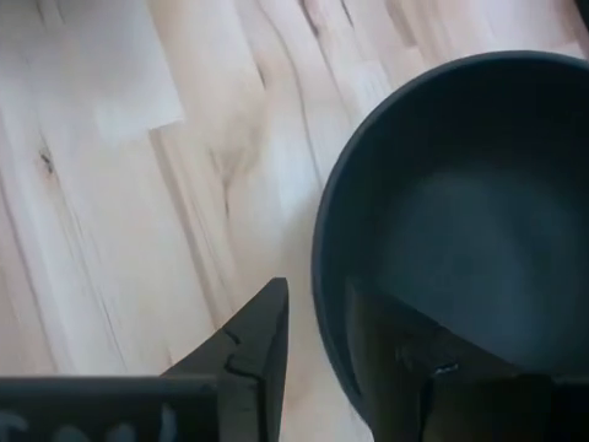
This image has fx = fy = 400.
Is the separation between the spot at pixel (75, 140) and the camera under 30cm? yes
Is the separation between the spot at pixel (277, 298) and the camera under 5cm? no
Is the separation between the spot at pixel (257, 42) and the camera under 43cm? yes
Is the separation between the spot at pixel (252, 58) and the camera under 10cm? no
Is the separation between the spot at pixel (77, 63) and the camera under 30cm? yes
Is the separation between the spot at pixel (201, 201) and the camera under 12cm? no
Tell me the distance from the camera to the spot at pixel (468, 350). Answer in a sentence. I'd estimate 6.8cm.
What's the spatial distance between the spot at pixel (75, 140) and the spot at pixel (252, 58)? Tell me briefly. 10.2cm
